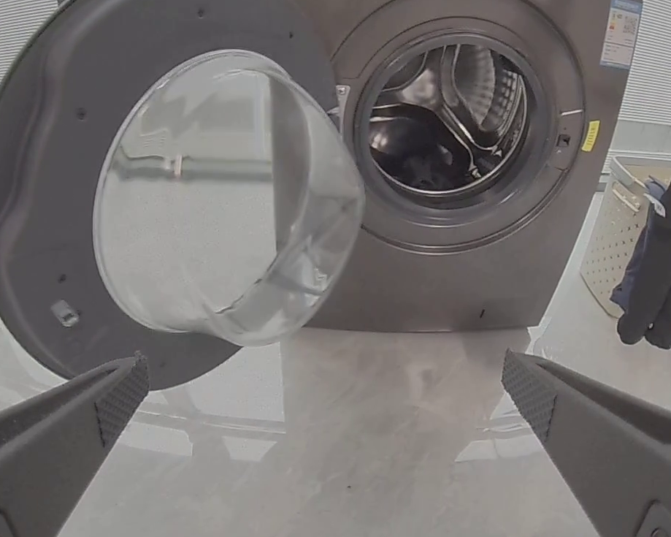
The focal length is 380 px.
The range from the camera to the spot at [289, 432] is 0.661 m.
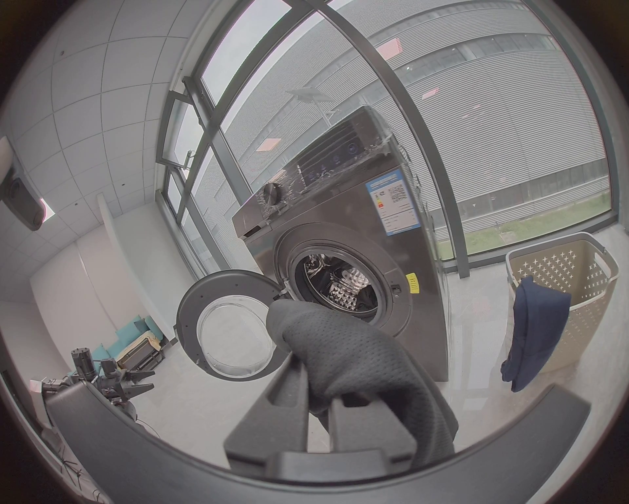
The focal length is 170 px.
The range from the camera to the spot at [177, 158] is 2.091 m.
